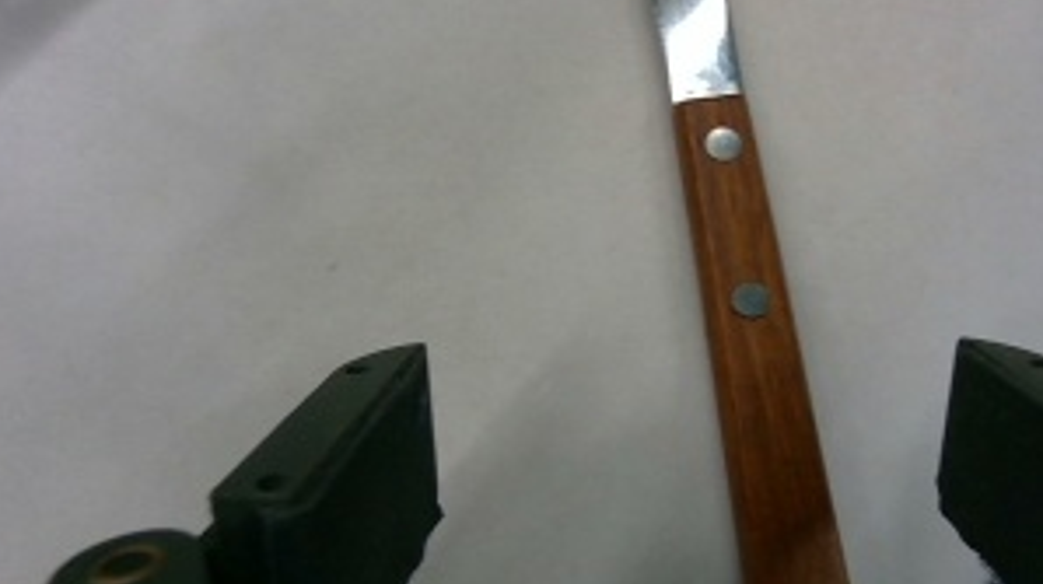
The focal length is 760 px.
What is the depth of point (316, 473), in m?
0.07
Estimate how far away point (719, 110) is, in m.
0.13
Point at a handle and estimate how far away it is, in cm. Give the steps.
Location: (764, 442)
Endpoints: (720, 404), (806, 389)
Apparent size = sqrt((806 - 720)^2 + (404 - 389)^2) = 87 px
Physical size ≈ 1.4 cm
Depth = focal length * physical size / apparent size = 760 * 1.4 / 87 = 12.2 cm
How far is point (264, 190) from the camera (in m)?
0.13
